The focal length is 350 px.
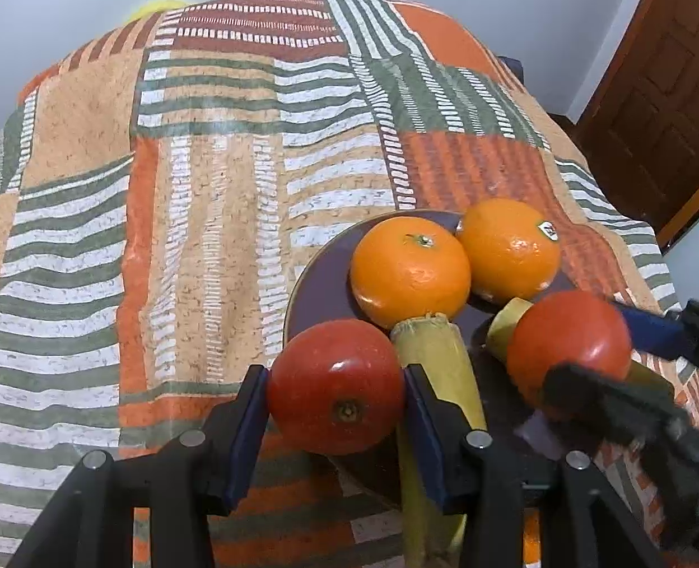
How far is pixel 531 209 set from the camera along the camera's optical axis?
182 mm

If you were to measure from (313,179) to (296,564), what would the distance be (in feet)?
0.757

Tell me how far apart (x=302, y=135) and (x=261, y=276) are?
0.131m

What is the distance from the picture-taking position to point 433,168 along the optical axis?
25.9cm

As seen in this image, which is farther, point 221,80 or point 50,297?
point 221,80

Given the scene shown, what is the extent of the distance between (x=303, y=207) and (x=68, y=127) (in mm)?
230

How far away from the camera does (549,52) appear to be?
1.216m

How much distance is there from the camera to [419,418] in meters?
0.091

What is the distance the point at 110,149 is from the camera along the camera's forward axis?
0.671ft

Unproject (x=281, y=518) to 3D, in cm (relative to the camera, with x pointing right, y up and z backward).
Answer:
(-2.9, -10.2, -12.3)

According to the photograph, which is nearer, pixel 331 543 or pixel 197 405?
pixel 331 543

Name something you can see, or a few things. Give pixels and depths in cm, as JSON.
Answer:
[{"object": "bed", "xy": [113, 216], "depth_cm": 19.1}, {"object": "orange-green striped patchwork bedspread", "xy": [169, 194], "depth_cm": 20.9}, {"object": "red tomato", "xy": [337, 394], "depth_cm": 9.7}, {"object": "dark purple plate", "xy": [317, 294], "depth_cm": 18.0}]

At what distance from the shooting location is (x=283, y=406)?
100 mm

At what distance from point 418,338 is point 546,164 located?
0.279 m

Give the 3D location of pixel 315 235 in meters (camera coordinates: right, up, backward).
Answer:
(-0.021, 0.030, -0.214)

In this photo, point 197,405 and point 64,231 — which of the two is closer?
point 197,405

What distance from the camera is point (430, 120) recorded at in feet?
0.895

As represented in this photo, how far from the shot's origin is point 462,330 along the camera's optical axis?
0.191 metres
